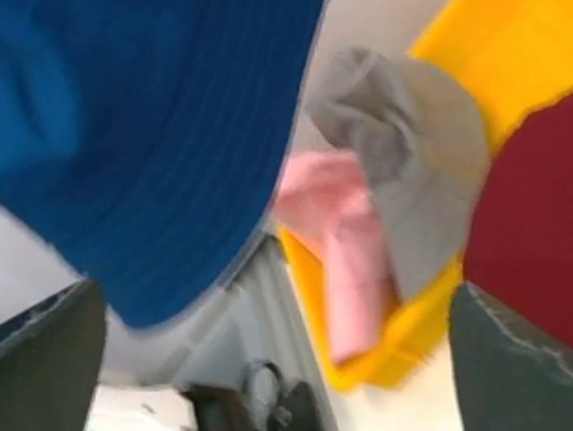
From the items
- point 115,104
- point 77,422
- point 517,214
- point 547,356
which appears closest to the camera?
point 547,356

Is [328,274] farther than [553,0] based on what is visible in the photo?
No

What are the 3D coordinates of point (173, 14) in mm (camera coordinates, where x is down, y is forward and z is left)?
(-62, 226, 35)

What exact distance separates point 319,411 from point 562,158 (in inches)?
19.25

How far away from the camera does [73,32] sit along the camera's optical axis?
218mm

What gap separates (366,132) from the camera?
0.584 meters

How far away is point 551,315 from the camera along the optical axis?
0.257 metres

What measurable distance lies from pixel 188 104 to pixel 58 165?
0.147 ft

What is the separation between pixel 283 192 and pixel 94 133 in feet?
1.343

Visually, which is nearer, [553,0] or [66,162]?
[66,162]

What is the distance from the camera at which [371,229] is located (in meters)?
0.588

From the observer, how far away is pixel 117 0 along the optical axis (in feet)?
0.721

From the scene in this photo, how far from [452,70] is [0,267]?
546 millimetres

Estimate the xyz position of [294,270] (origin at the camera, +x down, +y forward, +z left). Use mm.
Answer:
(55, 732, -9)

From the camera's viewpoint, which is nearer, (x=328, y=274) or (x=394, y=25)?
(x=328, y=274)

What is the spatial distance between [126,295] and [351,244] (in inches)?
13.76

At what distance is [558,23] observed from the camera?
642 millimetres

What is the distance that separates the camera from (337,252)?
1.955 feet

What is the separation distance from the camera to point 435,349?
61.1 cm

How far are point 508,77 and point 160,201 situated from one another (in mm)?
505

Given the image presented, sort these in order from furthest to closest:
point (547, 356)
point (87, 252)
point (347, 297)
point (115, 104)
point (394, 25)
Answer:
point (394, 25) > point (347, 297) > point (87, 252) > point (115, 104) > point (547, 356)

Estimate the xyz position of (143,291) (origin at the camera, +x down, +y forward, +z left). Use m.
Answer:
(0.027, 0.260, 0.050)

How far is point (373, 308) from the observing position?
58.0cm
